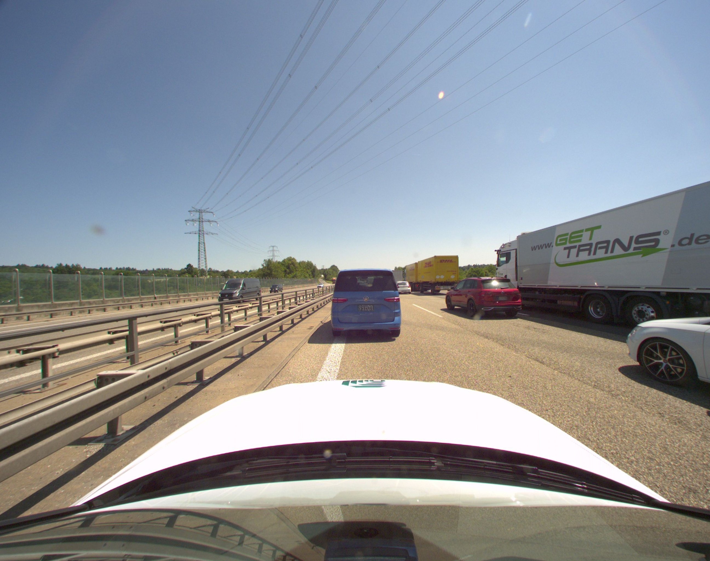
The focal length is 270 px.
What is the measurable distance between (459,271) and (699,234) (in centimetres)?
2135

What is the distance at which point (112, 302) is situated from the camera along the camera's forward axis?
25.3 meters

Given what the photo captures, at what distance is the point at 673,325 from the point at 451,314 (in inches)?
316

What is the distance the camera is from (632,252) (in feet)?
25.2

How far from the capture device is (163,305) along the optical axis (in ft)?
99.8

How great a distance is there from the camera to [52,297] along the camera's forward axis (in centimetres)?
2073

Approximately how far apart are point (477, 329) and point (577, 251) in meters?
5.16

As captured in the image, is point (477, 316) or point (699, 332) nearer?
point (699, 332)

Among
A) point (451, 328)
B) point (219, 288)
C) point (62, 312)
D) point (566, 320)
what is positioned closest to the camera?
point (451, 328)

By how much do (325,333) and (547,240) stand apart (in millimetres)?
9882

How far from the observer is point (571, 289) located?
33.4ft

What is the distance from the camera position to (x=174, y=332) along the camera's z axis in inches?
362

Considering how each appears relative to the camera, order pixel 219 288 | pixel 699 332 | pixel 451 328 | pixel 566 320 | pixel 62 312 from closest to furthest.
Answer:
pixel 699 332
pixel 451 328
pixel 566 320
pixel 62 312
pixel 219 288

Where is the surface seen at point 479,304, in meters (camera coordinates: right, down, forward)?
(4.67, 0.98, 10.36)

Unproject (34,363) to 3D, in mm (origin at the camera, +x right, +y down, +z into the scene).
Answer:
(-4850, 1241, 3955)

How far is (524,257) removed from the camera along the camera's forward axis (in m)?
12.6

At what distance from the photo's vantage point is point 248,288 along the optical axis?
27868 mm

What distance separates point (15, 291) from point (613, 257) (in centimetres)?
3389

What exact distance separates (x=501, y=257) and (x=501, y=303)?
5654 mm

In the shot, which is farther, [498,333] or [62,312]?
[62,312]

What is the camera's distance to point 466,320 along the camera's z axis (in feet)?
33.0

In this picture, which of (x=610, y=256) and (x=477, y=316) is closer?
(x=610, y=256)

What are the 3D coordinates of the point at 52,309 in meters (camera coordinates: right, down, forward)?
(-23.59, 2.28, 20.36)
